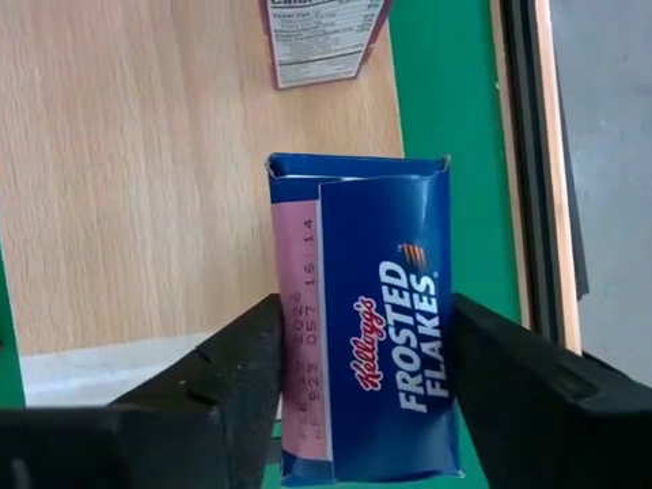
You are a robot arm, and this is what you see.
the point at column 101, row 171 distance from viewpoint - 0.216 metres
the dark blue box at pixel column 368, row 326 depth - 0.091 metres
spatial distance the point at column 234, row 348 to the dark blue box at pixel column 368, row 326 - 0.029 metres
nearest to cam (the point at column 647, row 281|the point at column 497, row 389) - the point at column 497, row 389
distance between the point at column 317, row 288 and the point at column 647, row 281 - 1.478 metres
